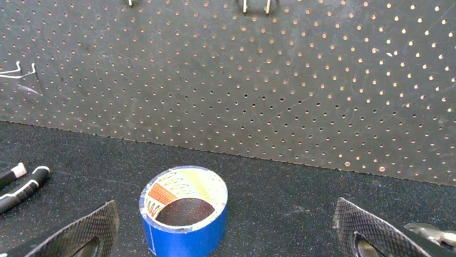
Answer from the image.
Would a 100 millimeters advance of the TCP along its approach vector fall short of the tape roll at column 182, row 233? Reply YES or NO.
Answer:
NO
Which way is the tape roll from the fingertips, left or right, and how far?
Answer:
Centering the tool tip on the tape roll calls for a sideways translation of 39 millimeters left.
How far is the pliers displaced sideways from the gripper fingers?
Answer:
The lateral move that lines the hand up with the pliers is 250 millimeters left.
For the tool to point directly at the tape roll, does it move up or down in the camera picture?
Answer:
To point right at the tape roll, the image-frame shift for the gripper is down.
Report the distance the pliers lies ahead of the fingertips along the gripper's heading.
Answer:
The approach-axis offset between the TCP and the pliers is 128 millimeters.
